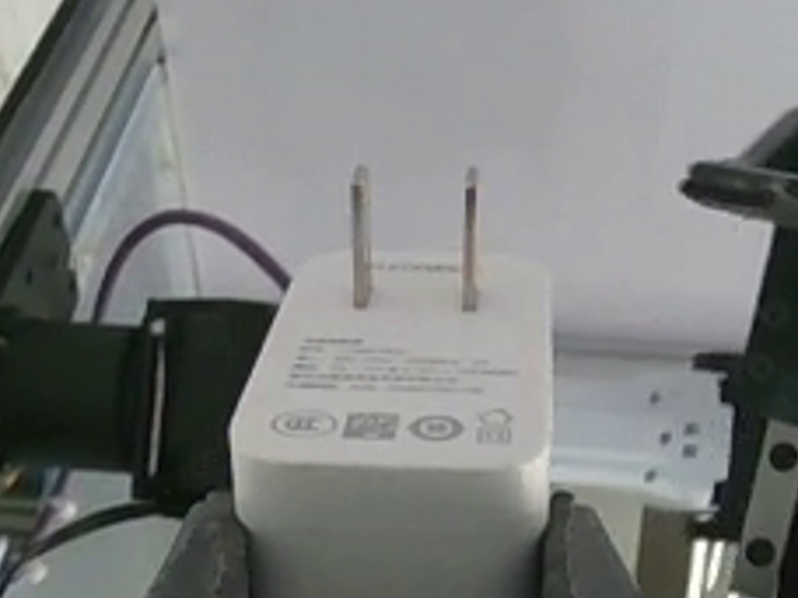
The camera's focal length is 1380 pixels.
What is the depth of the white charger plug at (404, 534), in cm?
13.5
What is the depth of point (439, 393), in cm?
13.8
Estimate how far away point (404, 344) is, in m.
0.146
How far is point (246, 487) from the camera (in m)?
0.130
